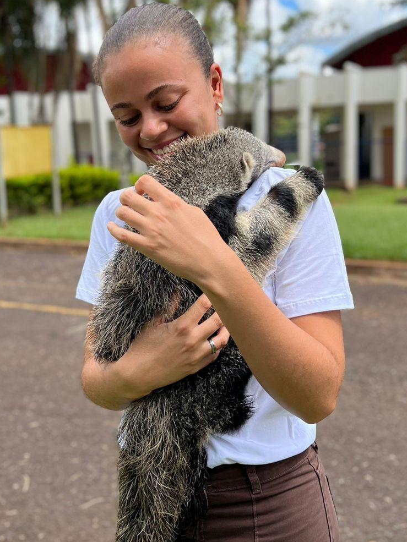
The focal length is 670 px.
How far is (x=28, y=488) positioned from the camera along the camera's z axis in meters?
4.26

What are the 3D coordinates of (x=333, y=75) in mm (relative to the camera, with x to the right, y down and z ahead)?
(5167, -7775, 26509)

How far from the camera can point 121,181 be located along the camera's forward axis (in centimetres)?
1908

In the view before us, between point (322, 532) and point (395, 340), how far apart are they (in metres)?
5.65

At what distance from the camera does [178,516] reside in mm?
1503

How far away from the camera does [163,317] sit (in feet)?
4.81

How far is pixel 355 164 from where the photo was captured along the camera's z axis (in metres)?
26.0

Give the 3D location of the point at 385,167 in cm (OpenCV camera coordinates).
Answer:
(773, -441, 2848)

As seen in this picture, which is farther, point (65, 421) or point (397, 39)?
point (397, 39)

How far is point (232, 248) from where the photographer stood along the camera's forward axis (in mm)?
1395

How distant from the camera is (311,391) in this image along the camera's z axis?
4.35 feet

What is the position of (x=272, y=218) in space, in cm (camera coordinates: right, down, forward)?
(15, -11, 142)

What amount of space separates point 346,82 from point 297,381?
86.3ft

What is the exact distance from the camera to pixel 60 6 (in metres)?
22.3

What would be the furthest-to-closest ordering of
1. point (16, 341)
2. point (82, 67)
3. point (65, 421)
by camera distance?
point (82, 67), point (16, 341), point (65, 421)

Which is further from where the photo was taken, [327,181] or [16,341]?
[327,181]

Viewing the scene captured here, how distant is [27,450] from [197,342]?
377 centimetres

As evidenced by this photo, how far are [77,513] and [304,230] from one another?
10.1 feet

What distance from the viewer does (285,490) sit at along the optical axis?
5.03 ft

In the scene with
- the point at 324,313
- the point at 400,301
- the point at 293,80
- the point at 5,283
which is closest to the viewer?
the point at 324,313

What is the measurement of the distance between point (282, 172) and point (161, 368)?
0.54m

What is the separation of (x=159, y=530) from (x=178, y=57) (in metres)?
1.04

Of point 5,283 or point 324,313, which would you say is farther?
point 5,283
